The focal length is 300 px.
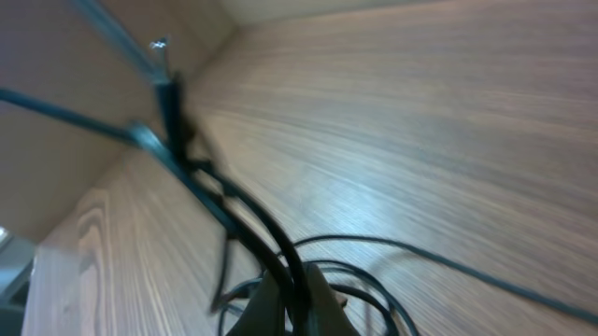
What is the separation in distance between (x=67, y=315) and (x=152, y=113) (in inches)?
20.10

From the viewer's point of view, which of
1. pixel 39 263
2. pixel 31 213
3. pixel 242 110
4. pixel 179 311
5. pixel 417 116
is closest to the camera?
pixel 417 116

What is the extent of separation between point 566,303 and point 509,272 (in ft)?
0.095

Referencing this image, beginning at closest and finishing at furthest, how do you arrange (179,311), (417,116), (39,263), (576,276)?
(576,276) → (417,116) → (179,311) → (39,263)

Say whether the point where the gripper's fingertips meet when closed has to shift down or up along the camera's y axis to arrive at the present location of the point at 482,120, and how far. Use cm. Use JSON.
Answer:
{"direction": "up", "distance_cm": 7.5}

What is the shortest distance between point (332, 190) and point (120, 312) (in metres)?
0.330

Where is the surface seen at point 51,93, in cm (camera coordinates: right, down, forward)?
(-55.7, -16.8, 68.4)

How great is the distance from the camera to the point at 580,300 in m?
0.166

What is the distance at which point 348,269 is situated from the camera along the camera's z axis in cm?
25.2

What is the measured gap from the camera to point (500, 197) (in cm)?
21.8

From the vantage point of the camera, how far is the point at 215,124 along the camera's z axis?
1.865 ft

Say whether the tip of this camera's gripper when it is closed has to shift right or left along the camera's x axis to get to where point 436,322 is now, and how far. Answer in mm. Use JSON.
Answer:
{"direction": "right", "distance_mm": 92}

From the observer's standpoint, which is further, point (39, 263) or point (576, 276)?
point (39, 263)

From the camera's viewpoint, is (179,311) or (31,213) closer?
(179,311)

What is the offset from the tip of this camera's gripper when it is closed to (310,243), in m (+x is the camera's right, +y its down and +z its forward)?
(0.014, 0.038, 0.195)

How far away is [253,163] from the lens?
0.421 metres

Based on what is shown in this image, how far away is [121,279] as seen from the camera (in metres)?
0.444

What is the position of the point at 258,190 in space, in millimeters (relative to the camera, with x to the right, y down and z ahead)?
(-47, 30, 381)

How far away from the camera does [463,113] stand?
277 mm

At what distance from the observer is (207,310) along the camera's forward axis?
31.4 centimetres

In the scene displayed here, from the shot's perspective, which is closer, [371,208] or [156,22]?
[371,208]

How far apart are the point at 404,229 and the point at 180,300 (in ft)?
0.861

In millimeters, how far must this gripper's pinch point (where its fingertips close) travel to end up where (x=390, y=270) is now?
162

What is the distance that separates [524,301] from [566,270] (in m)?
0.030

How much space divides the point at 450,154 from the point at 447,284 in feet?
0.361

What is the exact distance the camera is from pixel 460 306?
194mm

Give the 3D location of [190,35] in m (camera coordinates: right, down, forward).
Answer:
(-0.285, -0.354, 0.812)
